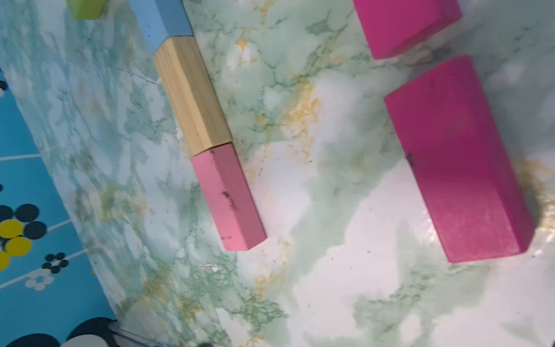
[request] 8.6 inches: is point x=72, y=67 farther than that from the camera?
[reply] yes
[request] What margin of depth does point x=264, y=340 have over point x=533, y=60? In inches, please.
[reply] 7.0
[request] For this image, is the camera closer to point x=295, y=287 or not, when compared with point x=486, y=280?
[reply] no
